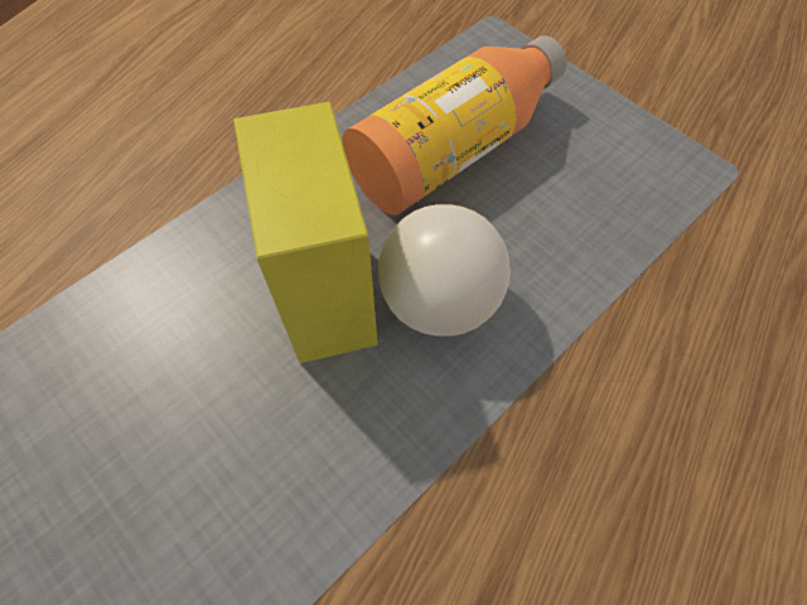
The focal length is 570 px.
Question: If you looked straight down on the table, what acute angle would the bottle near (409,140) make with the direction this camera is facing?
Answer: 49 deg

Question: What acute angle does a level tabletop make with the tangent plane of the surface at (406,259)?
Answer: 40 deg

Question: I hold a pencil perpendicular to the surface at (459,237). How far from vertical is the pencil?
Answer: 9 deg

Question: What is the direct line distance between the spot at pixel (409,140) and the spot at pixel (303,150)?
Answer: 3.4 inches

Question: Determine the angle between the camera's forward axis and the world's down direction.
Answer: 28 deg

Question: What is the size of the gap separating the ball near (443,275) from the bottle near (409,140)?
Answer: 0.7 inches

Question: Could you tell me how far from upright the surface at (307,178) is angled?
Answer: 90 deg

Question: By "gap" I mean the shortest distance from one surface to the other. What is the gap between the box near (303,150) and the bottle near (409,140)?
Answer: 1.1 inches

